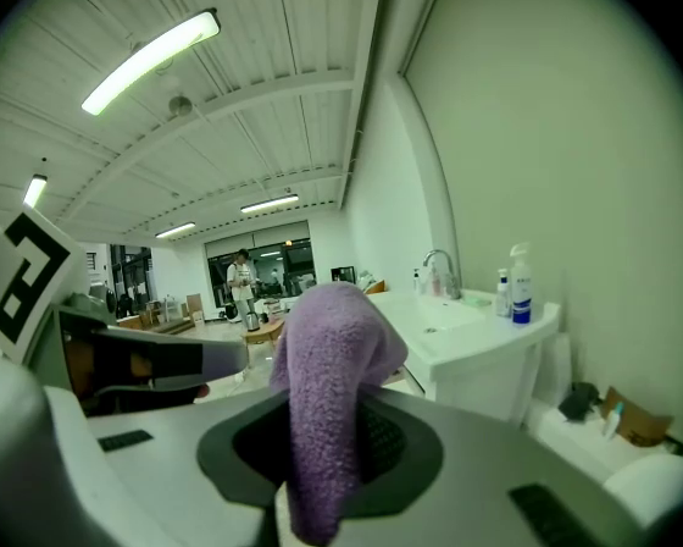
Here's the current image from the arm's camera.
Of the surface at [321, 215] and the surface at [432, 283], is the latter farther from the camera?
no
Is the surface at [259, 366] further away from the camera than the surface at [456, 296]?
yes
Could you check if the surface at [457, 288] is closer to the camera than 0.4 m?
no
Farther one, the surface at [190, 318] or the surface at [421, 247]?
Depth comparison of the surface at [190, 318] and the surface at [421, 247]: the farther is the surface at [190, 318].
